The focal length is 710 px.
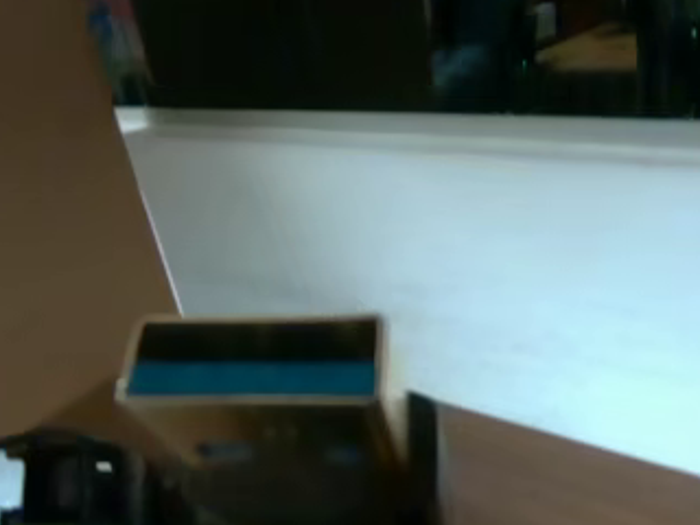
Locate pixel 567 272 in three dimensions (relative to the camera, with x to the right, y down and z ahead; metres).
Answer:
(0.243, 0.011, 0.778)

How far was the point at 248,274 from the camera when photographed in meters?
1.13

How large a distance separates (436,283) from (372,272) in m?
0.10

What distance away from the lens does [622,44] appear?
2.207 ft

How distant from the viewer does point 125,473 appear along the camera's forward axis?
14.32 inches

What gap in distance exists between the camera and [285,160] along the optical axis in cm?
97.4

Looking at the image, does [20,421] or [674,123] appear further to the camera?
[20,421]

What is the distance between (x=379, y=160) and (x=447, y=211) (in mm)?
107

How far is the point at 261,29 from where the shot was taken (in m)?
0.94

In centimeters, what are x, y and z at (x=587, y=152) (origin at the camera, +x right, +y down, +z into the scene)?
(24.3, -11.3, 71.2)

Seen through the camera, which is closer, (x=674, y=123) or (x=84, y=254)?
(x=674, y=123)

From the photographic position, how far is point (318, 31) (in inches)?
34.94

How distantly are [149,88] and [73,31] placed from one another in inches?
5.47

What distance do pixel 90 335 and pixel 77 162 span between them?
0.903 ft

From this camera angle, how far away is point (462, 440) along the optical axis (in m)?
0.90

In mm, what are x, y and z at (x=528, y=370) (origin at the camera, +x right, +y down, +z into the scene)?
(222, 134, 870)

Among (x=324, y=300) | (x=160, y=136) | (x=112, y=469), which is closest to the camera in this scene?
(x=112, y=469)

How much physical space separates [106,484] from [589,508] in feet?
1.92

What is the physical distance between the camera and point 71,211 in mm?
1083

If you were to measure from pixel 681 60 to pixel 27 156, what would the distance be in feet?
2.77

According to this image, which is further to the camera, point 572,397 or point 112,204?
point 112,204

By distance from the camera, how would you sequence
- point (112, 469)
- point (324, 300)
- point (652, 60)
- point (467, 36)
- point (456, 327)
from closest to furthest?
1. point (112, 469)
2. point (652, 60)
3. point (467, 36)
4. point (456, 327)
5. point (324, 300)

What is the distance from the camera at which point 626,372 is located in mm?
784
